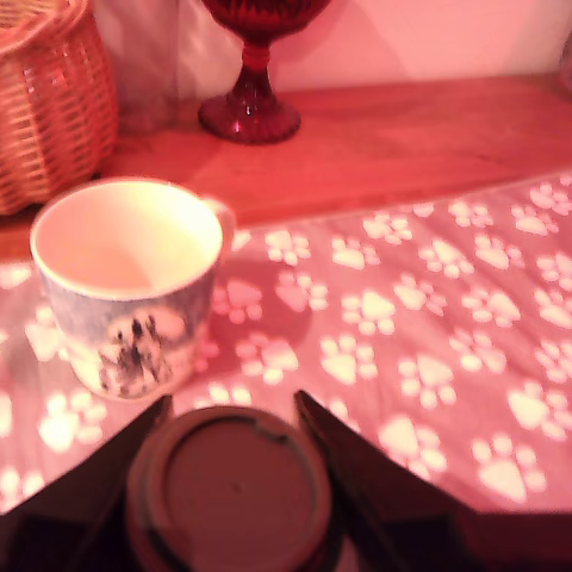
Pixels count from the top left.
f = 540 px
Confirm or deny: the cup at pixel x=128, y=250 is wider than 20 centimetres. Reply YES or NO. NO.
